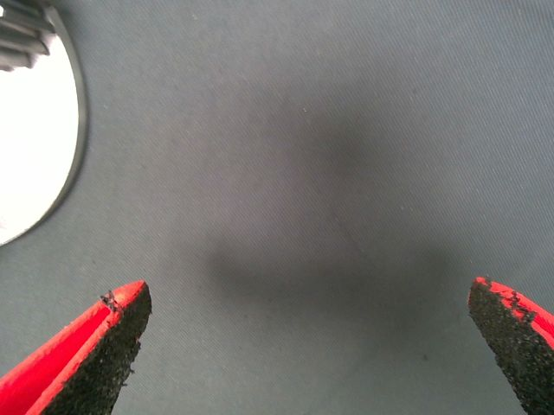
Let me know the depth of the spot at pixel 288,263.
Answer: In this image, the depth of the spot at pixel 288,263 is roughly 159 mm.
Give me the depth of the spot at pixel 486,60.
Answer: Looking through the camera, the spot at pixel 486,60 is about 134 mm away.
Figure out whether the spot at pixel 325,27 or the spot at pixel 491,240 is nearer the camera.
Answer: Comparing the spot at pixel 491,240 and the spot at pixel 325,27, the smaller distance from the camera belongs to the spot at pixel 325,27.
